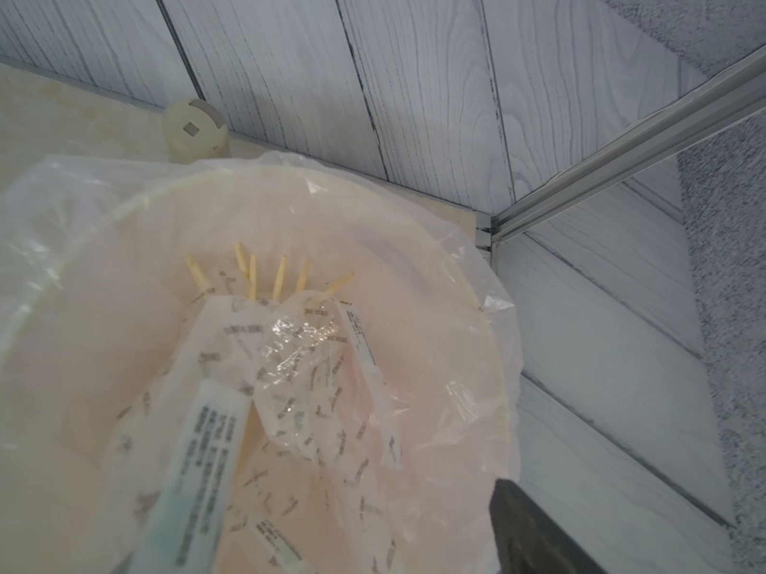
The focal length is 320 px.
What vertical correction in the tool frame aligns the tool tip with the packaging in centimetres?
3.9 cm up

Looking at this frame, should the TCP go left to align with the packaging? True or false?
True

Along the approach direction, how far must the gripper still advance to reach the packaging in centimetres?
About 3.4 cm

